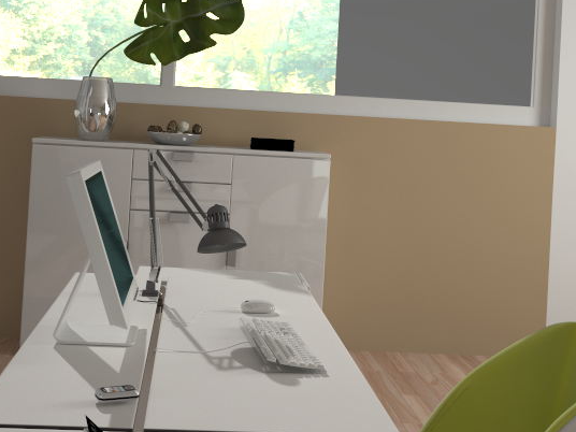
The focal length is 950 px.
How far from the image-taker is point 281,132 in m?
5.23

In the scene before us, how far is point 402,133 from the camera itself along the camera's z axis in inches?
209

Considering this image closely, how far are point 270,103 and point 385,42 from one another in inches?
29.5

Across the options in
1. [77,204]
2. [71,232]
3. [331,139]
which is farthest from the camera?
[331,139]

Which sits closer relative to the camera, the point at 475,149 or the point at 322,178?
the point at 322,178

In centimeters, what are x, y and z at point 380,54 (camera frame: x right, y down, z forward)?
(53, -92, 535)

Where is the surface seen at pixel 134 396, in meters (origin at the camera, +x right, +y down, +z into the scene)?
(-0.30, 0.35, 1.92)

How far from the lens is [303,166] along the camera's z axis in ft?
16.0

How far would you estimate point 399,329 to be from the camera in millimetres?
5421

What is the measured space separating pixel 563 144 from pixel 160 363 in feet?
12.3

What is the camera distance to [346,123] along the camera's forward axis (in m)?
5.26

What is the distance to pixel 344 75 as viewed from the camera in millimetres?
5345

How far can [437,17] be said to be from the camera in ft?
17.6

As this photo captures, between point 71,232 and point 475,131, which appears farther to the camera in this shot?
point 475,131

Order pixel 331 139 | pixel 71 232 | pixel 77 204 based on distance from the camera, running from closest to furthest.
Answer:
1. pixel 77 204
2. pixel 71 232
3. pixel 331 139

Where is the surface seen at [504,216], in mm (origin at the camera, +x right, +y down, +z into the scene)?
(1221, -3, 5411)

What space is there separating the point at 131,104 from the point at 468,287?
7.02ft

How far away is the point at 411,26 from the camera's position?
211 inches

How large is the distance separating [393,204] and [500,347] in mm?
1008

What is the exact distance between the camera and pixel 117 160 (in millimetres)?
4793

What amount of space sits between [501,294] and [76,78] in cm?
267

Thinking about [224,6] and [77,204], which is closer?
[77,204]

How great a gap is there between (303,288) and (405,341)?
2.27m
